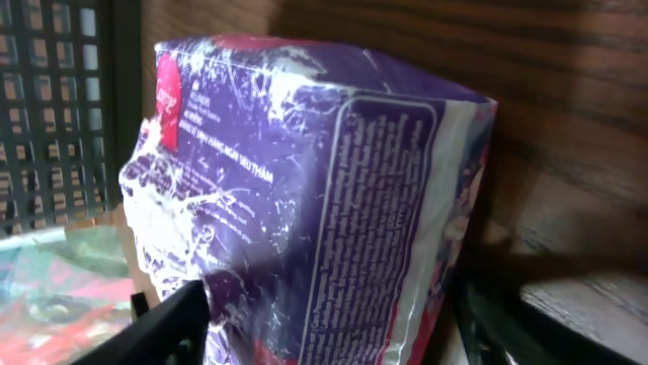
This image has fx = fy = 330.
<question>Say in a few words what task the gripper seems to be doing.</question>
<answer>Picking up a packet</answer>
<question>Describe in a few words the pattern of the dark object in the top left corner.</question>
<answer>A grid of rectangular holes</answer>
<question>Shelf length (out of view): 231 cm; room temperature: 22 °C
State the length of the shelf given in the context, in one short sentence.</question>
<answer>The shelf is 231 cm long.</answer>
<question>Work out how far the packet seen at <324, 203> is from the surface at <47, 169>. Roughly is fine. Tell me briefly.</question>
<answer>Estimated: 46 cm.</answer>
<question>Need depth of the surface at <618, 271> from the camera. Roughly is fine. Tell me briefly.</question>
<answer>Approximately 7 cm.</answer>
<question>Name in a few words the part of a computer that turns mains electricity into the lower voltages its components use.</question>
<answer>The power supply unit</answer>
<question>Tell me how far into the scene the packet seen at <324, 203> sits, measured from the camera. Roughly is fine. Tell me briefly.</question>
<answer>Maybe 6 cm.</answer>
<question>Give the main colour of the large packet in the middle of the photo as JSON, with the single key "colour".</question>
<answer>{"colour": "purple"}</answer>
